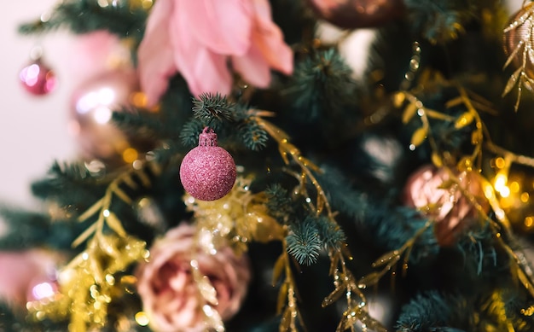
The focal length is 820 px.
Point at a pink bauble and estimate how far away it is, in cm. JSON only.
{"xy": [100, 117], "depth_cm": 75.5}
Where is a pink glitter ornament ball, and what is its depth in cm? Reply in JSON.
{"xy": [207, 169], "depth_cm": 51.4}
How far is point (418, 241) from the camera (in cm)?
60.9
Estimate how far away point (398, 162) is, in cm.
76.0
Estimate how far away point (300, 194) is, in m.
0.57
